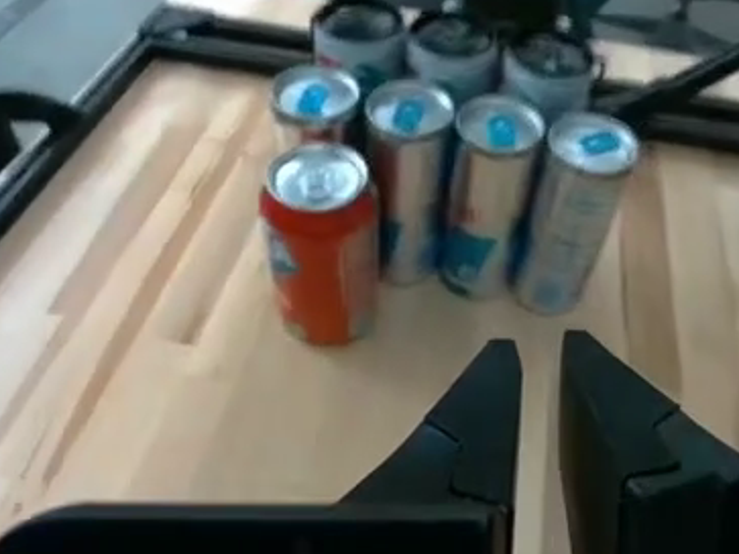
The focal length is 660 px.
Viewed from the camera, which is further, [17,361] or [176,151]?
[176,151]

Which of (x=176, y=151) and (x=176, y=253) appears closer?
(x=176, y=253)

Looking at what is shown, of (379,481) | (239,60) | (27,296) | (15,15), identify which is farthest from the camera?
(15,15)

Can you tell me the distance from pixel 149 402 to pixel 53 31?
233.1cm

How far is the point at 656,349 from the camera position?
1.594ft

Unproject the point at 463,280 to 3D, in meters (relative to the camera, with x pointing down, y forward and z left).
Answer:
(0.002, 0.452, -0.065)

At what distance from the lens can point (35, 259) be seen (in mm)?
549

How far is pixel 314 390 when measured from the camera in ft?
1.43

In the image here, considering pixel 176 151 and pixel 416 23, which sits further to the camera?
pixel 176 151

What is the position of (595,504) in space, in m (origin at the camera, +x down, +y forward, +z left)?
(0.026, 0.072, -0.026)

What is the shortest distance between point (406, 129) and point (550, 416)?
30.5 cm

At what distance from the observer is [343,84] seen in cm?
39.5

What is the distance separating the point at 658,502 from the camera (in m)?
0.06

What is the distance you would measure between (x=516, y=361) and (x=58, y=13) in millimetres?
2802

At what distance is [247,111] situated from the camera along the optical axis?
0.68 metres

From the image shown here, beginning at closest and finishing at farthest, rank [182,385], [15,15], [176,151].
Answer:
1. [182,385]
2. [176,151]
3. [15,15]

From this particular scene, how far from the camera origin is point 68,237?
1.856ft

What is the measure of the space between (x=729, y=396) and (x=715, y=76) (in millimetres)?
318

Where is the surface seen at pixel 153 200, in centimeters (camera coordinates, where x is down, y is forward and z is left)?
(-6.6, 59.3, 18.3)

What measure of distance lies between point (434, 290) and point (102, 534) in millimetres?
437

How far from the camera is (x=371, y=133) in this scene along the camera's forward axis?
38.6 centimetres

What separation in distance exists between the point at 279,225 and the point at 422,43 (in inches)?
5.53

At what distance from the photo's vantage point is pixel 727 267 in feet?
1.77
